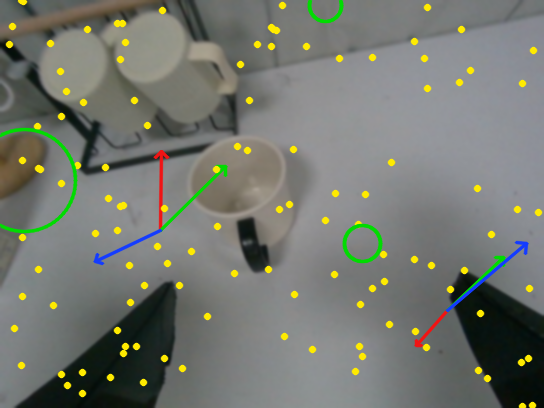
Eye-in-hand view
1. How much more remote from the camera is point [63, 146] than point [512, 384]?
445 mm.
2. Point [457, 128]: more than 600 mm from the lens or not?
No.
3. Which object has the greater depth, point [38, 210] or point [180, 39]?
Point [38, 210].
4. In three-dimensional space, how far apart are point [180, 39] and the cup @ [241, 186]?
167 mm.
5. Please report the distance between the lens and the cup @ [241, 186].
405 mm.
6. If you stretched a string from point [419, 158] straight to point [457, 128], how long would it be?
65 mm.
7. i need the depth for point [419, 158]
392 mm.
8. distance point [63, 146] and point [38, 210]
119 mm.
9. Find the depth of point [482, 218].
340 mm.
